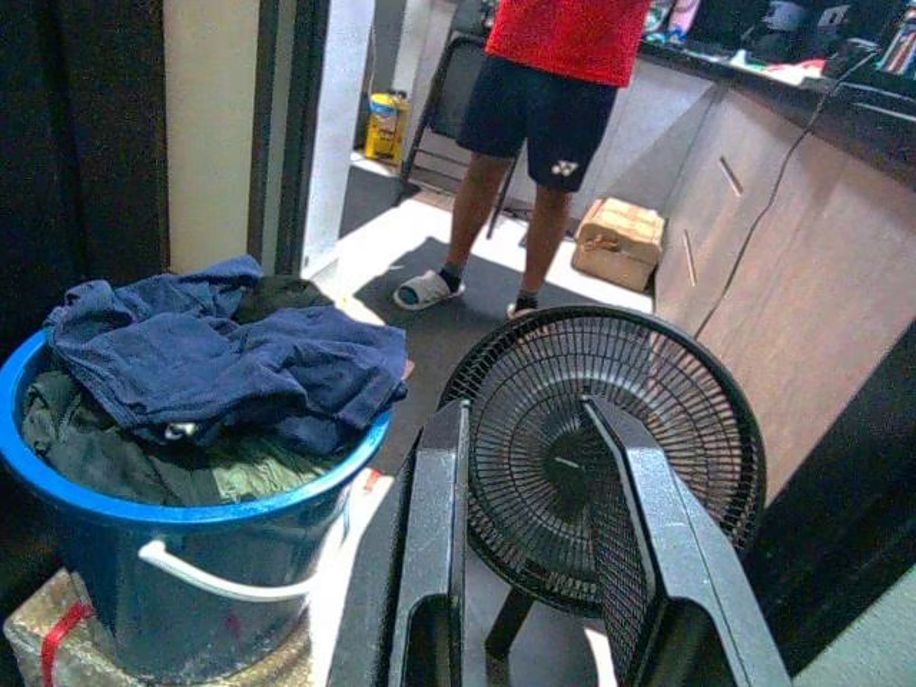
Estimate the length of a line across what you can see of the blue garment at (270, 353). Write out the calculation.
Real size ≈ 29.3 cm
Edges: (48, 337), (404, 364)
Size in the image = √((404 - 48)² + (364 - 337)²) = 357 px
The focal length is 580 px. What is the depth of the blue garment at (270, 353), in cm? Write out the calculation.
Distance = focal length × real size / size in the image = 580 × 29.3 / 357 = 47.6 cm
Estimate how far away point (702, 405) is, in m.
0.55
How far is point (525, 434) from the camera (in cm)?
61.0
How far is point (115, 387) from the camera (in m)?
0.46
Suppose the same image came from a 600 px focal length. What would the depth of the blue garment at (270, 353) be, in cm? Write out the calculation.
Distance = focal length × real size / size in the image = 600 × 29.3 / 357 = 49.2 cm
